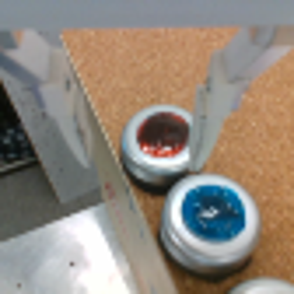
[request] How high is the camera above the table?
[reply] 26.8cm
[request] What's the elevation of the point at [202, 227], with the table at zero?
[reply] 4.4cm
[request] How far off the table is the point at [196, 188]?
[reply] 4.4cm
